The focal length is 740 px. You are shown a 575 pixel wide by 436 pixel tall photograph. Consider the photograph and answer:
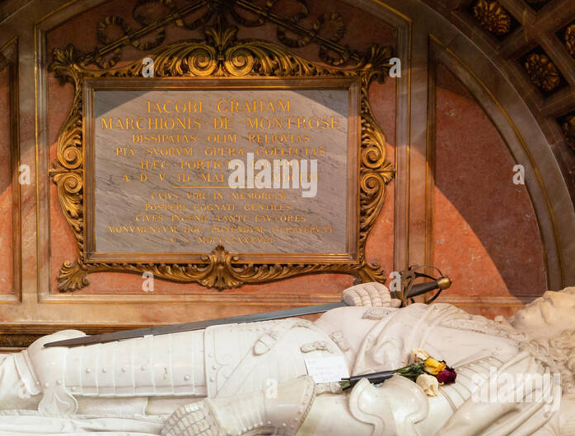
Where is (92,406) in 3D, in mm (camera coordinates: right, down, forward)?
(-865, 838, 3270)

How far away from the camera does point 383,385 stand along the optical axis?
10.1 feet

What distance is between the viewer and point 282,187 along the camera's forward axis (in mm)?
4671

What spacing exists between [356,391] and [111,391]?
108 cm

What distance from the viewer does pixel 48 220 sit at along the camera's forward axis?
4662 millimetres

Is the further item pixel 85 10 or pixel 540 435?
pixel 85 10

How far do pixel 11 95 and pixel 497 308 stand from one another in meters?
3.35

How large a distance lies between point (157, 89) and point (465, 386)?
2.71 m

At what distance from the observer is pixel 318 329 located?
136 inches

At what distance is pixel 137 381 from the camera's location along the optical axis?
10.6 ft

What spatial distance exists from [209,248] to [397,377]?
191 cm

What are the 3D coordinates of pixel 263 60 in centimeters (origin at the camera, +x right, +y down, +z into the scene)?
(-16, -100, 468)

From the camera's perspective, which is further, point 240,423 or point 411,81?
point 411,81

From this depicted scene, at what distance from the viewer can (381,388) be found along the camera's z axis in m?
3.04

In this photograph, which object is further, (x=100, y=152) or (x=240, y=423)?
(x=100, y=152)

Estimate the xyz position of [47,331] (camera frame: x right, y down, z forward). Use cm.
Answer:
(-150, 70, 458)

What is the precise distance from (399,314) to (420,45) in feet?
6.55

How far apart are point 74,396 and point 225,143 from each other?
77.7 inches

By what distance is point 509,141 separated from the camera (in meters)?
4.67

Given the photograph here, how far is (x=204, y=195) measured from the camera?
4665 mm

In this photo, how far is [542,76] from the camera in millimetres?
4460
